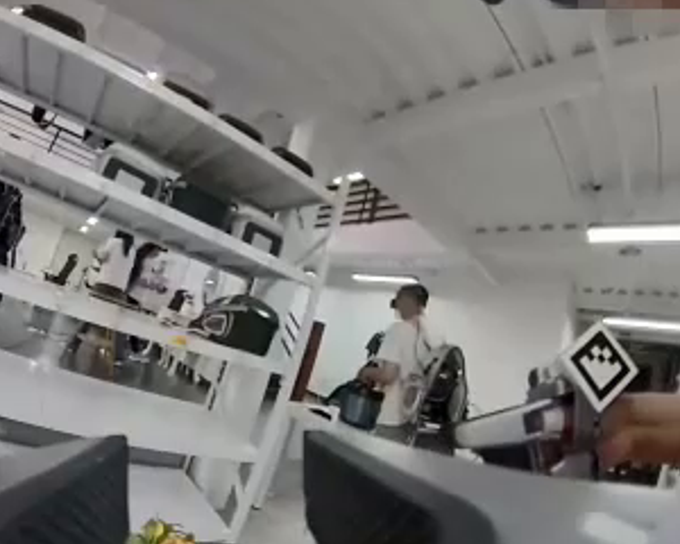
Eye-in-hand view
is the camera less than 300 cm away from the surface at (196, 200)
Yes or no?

yes

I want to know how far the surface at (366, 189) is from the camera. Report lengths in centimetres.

roughly 548.8 cm

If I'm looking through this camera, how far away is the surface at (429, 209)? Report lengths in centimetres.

roughly 333.7 cm

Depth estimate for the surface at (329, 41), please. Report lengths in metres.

roughly 1.903 m

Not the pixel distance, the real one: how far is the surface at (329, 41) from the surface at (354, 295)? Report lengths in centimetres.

roughly 458.4 cm

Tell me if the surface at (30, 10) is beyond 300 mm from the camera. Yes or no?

yes

